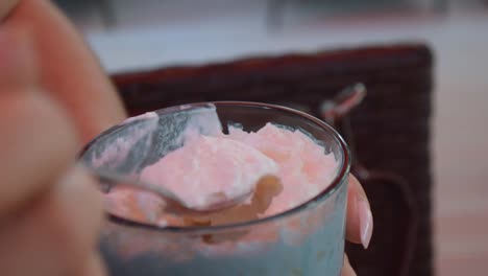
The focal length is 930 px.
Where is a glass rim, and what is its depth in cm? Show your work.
Pixel: (265, 220)
Edge pixels: (106, 213), (348, 153)
Size in pixels = sqrt((348 - 106)**2 + (213 - 153)**2) = 249 px
True size ~ 6.9 cm
Distance from the camera = focal length * true size / size in pixels = 930 * 6.9 / 249 = 25.8 cm
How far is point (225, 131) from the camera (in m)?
0.300
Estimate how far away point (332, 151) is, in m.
0.281
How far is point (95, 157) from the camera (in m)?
0.274
